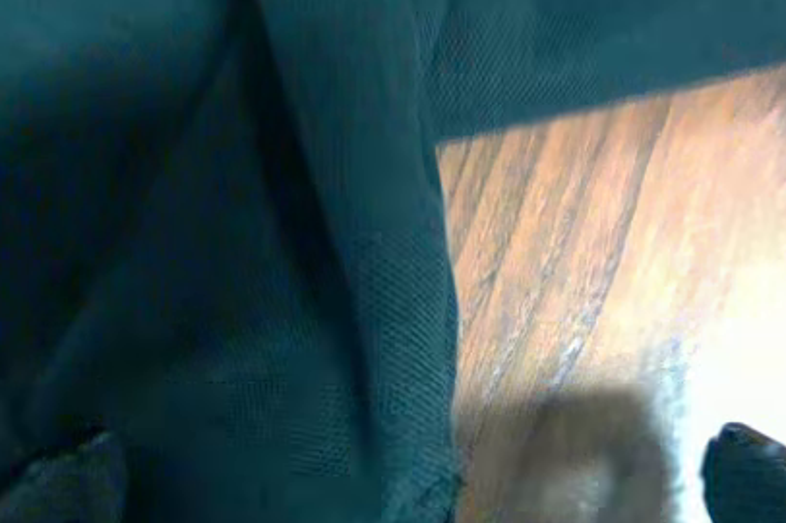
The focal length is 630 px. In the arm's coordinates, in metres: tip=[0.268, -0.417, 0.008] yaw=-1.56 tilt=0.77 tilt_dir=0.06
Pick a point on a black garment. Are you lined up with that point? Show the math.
Black garment: at (134, 82)
Spot straight below the gripper: (411, 459)
Gap right in the picture ≈ -0.051 m
Gap up in the picture ≈ 0.064 m
Picture right, in the arm's axes = (cos(yaw), sin(yaw)) = (cos(-1.56), sin(-1.56)) = (0.011, -1.000)
Picture up, in the arm's axes = (-sin(yaw), cos(yaw)) = (1.000, 0.011)
Move = gap right · picture right + gap up · picture up = -0.051 · (0.011, -1.000) + 0.064 · (1.000, 0.011) = (0.063, 0.052) m
New position = tip + move = (0.268, -0.417) + (0.063, 0.052) = (0.331, -0.365) m
Length of the move = √(0.063² + 0.052²) = 0.082 m
Lined up (within 0.02 m)? 0.082 ≥ 0.02, so no
